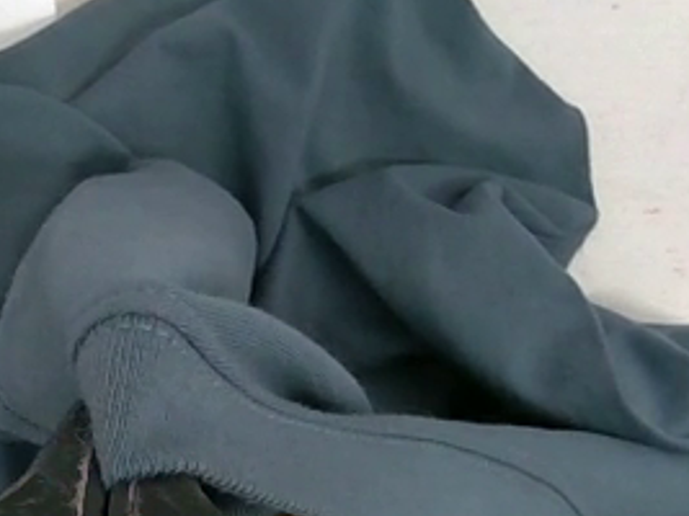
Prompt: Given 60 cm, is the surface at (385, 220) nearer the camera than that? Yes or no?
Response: Yes.

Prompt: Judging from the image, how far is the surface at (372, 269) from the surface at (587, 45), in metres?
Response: 0.131 m.

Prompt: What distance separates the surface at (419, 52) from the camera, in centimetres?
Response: 29.5 cm.

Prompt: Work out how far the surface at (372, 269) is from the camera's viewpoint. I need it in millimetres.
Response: 271 mm.

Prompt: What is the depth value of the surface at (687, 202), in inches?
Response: 14.3 in.

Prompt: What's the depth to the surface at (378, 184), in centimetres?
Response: 28.1 cm.

